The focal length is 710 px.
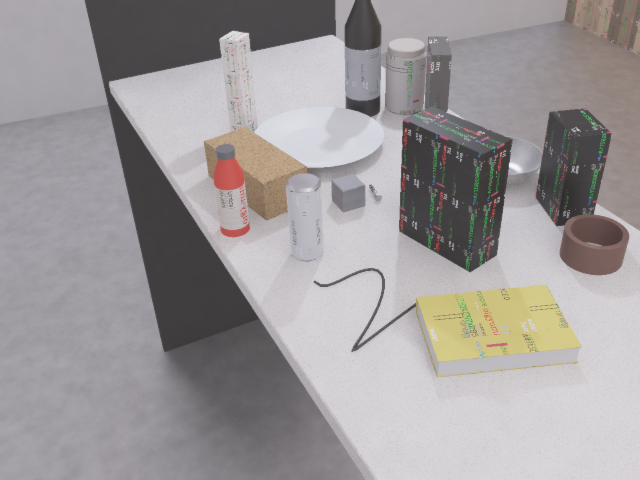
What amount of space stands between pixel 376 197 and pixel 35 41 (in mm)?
2867

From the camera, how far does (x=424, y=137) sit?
104.3 centimetres

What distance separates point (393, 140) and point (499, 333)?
0.609 m

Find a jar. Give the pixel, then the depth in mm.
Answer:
[405,76], 1480 mm

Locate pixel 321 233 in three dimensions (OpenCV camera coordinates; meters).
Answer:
(0.002, -0.010, 1.107)

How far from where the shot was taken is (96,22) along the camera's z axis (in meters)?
1.658

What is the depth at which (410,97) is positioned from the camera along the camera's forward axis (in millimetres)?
1507

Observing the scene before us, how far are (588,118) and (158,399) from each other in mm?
1488

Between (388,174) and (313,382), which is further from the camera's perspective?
(388,174)

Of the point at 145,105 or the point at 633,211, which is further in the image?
the point at 633,211

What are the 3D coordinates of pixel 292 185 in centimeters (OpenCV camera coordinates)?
(-4.1, -8.1, 105.6)

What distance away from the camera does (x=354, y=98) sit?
1.512 m

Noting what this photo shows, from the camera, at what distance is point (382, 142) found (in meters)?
1.438

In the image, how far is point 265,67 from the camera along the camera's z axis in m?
1.782

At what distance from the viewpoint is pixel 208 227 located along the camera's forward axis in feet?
3.977

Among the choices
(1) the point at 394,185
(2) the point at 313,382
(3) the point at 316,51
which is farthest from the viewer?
(3) the point at 316,51

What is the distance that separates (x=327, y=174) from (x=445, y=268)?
1.136 feet

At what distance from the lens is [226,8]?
178.3cm
